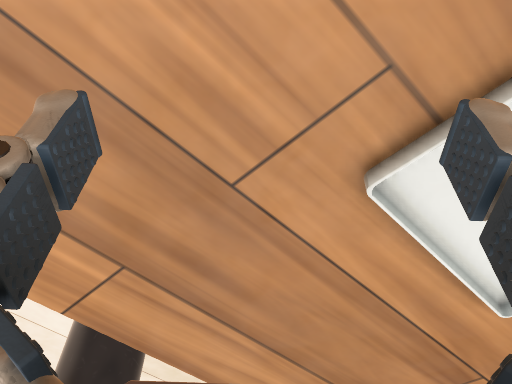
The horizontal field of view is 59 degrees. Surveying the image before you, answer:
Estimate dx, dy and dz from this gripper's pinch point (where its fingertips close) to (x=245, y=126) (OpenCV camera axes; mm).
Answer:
(-11, -20, 145)

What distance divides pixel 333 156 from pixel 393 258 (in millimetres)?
116

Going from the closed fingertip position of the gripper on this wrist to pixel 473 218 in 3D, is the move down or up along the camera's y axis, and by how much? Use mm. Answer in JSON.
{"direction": "down", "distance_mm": 27}

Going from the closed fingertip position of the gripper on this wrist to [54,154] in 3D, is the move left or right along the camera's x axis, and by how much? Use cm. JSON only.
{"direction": "left", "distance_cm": 5.5}

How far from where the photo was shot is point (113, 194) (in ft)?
1.066

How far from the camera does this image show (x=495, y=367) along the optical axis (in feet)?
1.548

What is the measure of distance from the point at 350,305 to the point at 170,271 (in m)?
0.161

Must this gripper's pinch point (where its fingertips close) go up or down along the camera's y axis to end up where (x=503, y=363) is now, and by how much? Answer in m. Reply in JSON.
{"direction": "down", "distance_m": 0.047}

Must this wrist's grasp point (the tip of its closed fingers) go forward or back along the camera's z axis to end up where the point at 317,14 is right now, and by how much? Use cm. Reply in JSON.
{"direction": "forward", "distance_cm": 9.8}

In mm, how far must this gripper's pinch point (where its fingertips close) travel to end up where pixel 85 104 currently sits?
54

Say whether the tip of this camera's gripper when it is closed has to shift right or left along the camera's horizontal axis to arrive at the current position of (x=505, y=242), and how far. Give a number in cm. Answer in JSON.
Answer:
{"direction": "right", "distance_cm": 5.3}

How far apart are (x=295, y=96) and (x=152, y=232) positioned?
0.157 metres

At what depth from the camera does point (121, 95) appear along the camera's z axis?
271mm

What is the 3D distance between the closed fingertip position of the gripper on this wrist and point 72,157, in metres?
0.057

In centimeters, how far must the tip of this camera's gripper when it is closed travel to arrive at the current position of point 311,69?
13.1

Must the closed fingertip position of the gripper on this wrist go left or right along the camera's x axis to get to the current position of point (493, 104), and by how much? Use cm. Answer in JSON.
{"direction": "right", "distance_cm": 6.1}

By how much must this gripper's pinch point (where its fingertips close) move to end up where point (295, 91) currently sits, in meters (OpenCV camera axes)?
(0.019, -0.038, 0.128)

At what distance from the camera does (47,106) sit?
0.123m

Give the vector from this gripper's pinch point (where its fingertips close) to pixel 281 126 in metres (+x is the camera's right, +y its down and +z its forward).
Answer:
(0.011, -0.020, 0.144)

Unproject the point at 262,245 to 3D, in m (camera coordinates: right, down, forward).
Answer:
(0.005, 0.042, 0.357)
